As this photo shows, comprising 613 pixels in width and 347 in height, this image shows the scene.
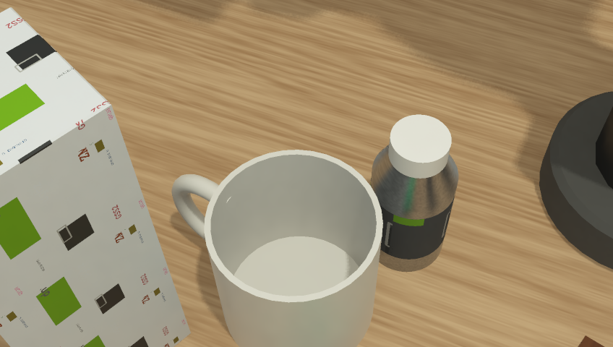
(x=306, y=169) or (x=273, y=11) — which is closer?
(x=306, y=169)

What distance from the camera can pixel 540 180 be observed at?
1.539ft

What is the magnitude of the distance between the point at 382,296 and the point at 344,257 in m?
0.031

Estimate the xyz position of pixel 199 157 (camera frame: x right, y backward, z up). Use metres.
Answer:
(-0.068, -0.493, 0.010)

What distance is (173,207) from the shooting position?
0.471 meters

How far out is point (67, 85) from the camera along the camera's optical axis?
0.269 m

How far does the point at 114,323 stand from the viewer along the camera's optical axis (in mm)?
358

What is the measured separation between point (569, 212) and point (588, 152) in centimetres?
3.9

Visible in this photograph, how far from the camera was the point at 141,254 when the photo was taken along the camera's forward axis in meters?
0.337

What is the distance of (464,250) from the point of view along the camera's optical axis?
17.69 inches

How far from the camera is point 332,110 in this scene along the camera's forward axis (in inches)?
20.20

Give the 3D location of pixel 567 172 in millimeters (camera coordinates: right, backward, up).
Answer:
(148, -437, 1)

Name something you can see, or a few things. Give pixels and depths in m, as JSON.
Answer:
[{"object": "mug", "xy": [290, 248], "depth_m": 0.448}]

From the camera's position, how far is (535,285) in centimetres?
43.5

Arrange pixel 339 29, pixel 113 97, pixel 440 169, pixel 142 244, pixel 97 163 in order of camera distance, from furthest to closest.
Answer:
1. pixel 339 29
2. pixel 113 97
3. pixel 440 169
4. pixel 142 244
5. pixel 97 163

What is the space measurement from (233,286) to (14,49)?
5.49 inches

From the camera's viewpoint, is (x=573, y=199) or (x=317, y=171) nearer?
(x=317, y=171)

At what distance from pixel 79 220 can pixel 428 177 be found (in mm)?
172
